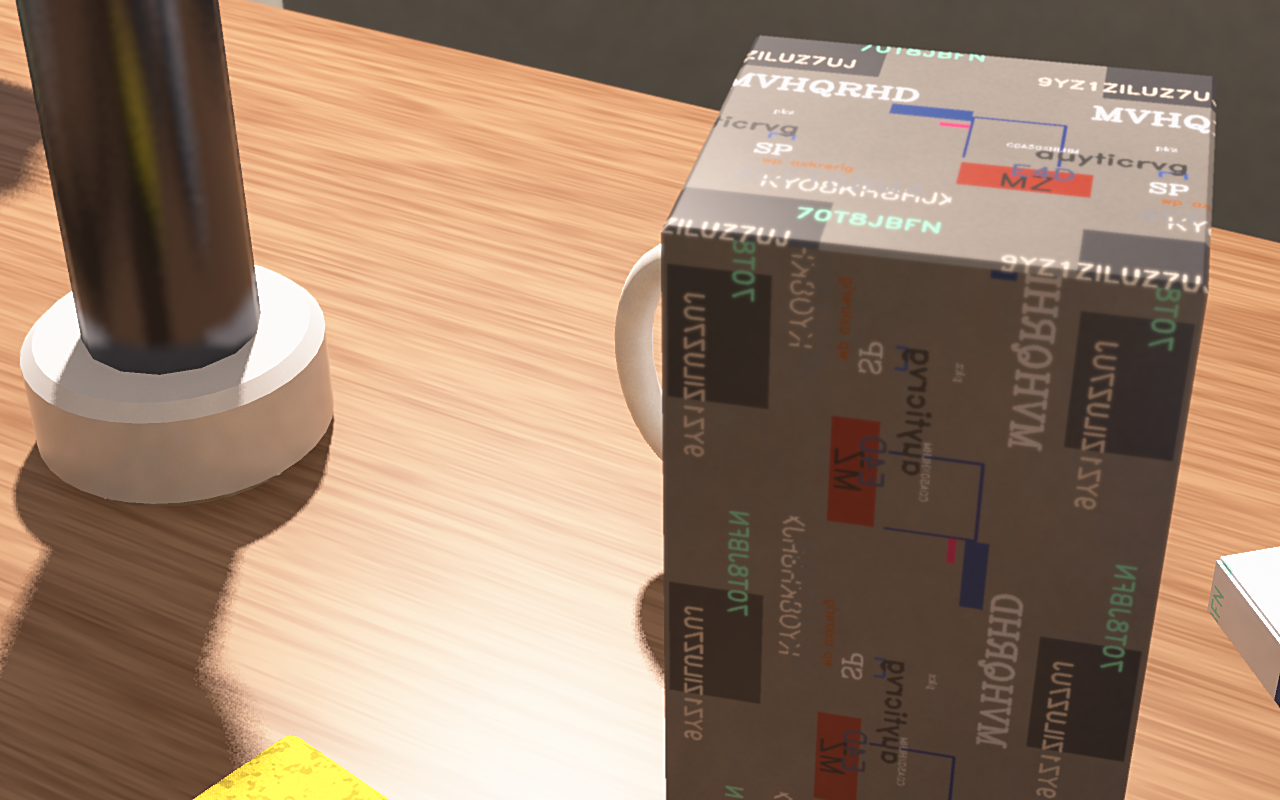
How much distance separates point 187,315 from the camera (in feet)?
1.832

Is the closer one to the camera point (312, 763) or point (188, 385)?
point (312, 763)

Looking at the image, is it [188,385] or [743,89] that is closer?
[743,89]

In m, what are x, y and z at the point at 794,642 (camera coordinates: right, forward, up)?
(0.023, 0.307, -0.036)

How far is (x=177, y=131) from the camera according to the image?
53.1 centimetres

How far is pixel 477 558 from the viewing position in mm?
553

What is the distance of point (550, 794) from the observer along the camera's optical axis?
0.479 meters

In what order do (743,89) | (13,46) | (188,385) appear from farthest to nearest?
(13,46)
(188,385)
(743,89)

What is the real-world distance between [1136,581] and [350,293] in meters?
0.421

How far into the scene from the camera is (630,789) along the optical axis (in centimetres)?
48.0

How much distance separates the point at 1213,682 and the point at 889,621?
236mm

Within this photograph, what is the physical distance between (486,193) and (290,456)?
0.175 m

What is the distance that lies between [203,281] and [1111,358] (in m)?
0.342

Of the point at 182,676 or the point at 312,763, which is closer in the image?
the point at 312,763

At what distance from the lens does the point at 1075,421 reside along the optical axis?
0.274m

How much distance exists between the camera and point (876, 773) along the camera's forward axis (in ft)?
1.042

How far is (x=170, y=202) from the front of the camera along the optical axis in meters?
0.539

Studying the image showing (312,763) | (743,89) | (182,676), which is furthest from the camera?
(182,676)

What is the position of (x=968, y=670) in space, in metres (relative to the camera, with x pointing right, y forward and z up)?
(0.048, 0.302, -0.040)

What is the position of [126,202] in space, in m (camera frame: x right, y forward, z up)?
(-0.134, 0.536, 0.052)

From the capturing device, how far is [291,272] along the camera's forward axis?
68.0 cm

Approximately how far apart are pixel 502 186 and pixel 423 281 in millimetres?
69
